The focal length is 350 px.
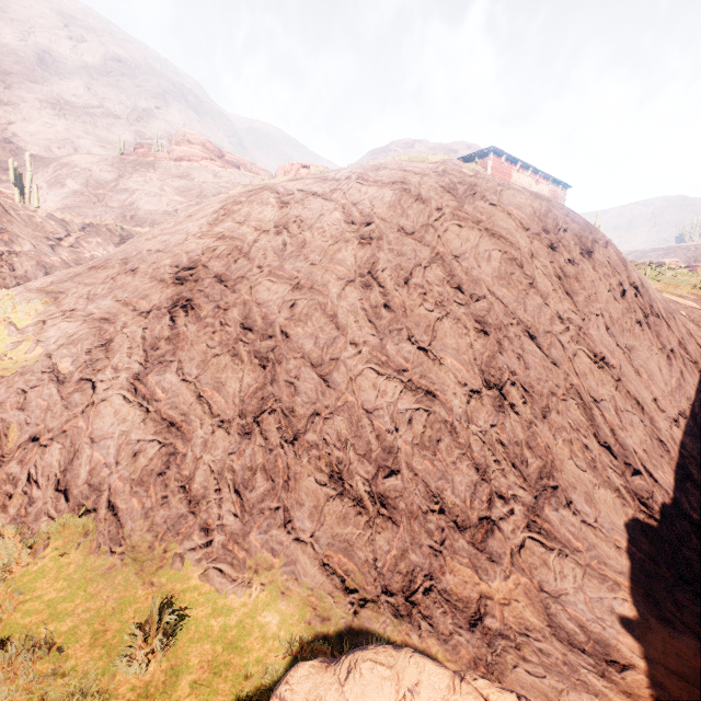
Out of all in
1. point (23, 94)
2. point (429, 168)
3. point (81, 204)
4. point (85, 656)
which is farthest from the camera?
point (23, 94)

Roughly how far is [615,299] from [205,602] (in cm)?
926

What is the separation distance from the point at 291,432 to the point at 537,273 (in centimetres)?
625

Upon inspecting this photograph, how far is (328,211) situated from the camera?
374 inches

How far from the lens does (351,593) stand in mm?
4207

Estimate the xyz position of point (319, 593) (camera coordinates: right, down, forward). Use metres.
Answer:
(-0.37, 2.89, 4.18)

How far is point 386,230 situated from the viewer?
8641 mm

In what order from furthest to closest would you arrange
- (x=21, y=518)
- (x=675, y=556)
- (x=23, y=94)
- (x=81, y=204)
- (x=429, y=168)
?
1. (x=23, y=94)
2. (x=81, y=204)
3. (x=429, y=168)
4. (x=675, y=556)
5. (x=21, y=518)

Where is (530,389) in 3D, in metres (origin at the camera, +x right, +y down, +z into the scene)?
(3.27, 0.71, 6.37)

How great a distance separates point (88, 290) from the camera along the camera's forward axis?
8.68 m

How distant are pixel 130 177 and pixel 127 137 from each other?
3187cm

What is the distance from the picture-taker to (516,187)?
909cm

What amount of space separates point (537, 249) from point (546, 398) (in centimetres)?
366

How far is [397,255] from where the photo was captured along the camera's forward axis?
319 inches

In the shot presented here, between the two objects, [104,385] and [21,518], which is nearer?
[21,518]

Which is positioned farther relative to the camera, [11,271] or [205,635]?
[11,271]

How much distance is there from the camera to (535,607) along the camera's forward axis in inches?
167

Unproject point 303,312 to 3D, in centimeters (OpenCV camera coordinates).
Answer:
(-97, -79, 729)

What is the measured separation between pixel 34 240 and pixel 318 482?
27776mm

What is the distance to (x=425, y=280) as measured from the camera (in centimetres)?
759

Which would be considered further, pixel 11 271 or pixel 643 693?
pixel 11 271

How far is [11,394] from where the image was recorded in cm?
557

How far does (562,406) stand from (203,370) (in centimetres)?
651
